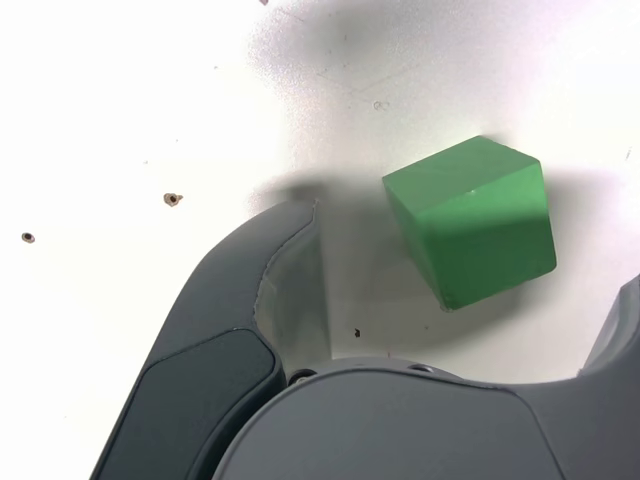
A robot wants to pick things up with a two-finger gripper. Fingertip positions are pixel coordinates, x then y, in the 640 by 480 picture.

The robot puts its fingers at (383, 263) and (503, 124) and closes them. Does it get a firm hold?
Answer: Yes

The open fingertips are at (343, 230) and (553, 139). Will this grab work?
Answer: Yes

